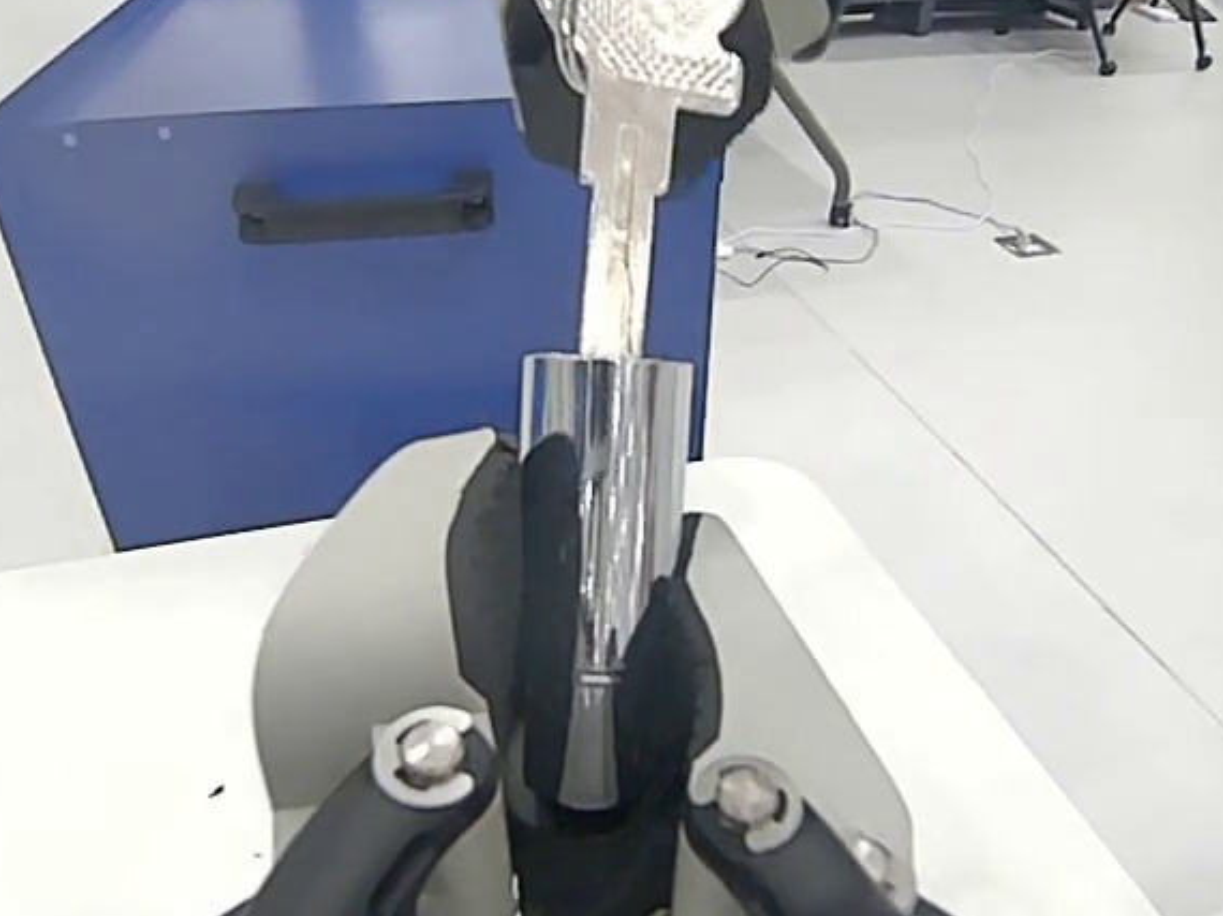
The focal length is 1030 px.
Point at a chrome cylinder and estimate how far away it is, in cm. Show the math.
Location: (621, 415)
Edge pixels: (596, 808), (609, 360)
Apparent size = sqrt((609 - 596)**2 + (808 - 360)**2) = 448 px
Physical size ~ 5.0 cm
Distance = focal length * physical size / apparent size = 1030 * 5.0 / 448 = 11.5 cm
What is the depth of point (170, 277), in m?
0.579
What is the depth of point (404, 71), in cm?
69.3
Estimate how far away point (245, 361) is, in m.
0.609
